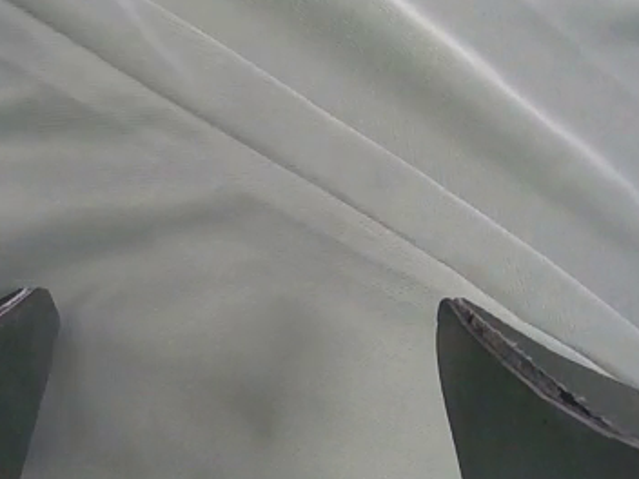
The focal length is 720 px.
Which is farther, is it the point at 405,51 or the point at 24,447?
the point at 405,51

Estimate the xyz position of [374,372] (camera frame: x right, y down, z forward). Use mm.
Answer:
(16, 38, 209)

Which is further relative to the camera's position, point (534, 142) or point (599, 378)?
point (534, 142)

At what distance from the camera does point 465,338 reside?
129mm

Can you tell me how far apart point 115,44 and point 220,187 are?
43 millimetres

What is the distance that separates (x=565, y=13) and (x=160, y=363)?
18.5cm

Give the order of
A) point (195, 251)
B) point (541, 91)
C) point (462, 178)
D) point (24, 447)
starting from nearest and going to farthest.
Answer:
1. point (24, 447)
2. point (195, 251)
3. point (462, 178)
4. point (541, 91)

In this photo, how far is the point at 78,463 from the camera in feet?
0.527

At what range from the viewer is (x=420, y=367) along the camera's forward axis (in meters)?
0.218

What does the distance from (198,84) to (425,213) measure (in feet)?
0.266

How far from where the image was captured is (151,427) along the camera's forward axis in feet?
0.560

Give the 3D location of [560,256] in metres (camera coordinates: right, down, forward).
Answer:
(0.083, 0.006, 0.254)

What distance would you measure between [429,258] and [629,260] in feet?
0.331

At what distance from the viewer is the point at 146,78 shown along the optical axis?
16.7 cm

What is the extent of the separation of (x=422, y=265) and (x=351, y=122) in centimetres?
4.9

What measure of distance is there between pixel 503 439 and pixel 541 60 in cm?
17.1

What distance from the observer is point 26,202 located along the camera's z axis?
0.153 meters

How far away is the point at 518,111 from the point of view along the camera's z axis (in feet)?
0.786

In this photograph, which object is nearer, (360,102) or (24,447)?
(24,447)

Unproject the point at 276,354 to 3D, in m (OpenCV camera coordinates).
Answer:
(-0.012, 0.031, 0.190)

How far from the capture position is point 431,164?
219 mm

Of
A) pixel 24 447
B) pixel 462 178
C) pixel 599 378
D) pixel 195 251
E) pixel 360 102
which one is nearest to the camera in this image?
pixel 599 378

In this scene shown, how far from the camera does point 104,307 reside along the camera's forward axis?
16.3cm
